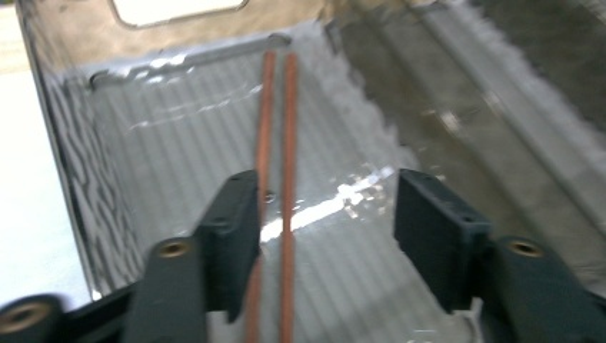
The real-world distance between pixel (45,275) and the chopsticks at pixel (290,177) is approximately 13.6cm.
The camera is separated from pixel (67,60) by 18.3cm.
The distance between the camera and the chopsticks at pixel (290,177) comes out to 19.8cm.
